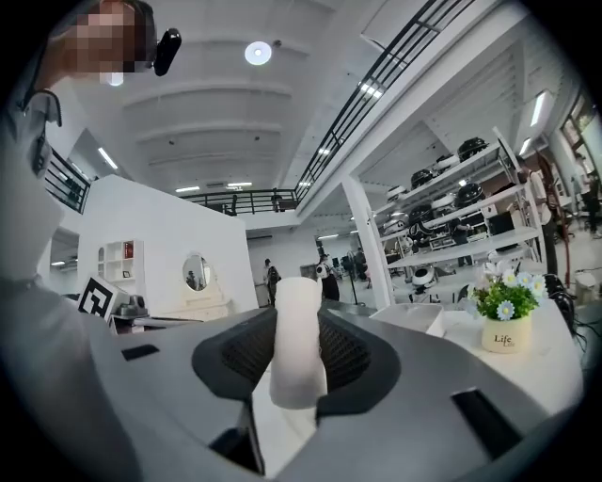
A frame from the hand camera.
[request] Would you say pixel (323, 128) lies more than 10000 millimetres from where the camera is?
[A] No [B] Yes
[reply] A
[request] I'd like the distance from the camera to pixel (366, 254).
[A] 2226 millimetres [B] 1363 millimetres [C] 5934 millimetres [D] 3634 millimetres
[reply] A
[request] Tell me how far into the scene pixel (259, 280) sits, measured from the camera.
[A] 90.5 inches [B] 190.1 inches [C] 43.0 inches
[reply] B
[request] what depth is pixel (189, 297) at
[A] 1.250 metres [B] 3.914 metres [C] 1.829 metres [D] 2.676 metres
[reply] C
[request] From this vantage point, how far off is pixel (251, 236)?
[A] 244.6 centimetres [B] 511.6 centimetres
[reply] B
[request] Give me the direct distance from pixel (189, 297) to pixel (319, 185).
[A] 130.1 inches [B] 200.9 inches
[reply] A
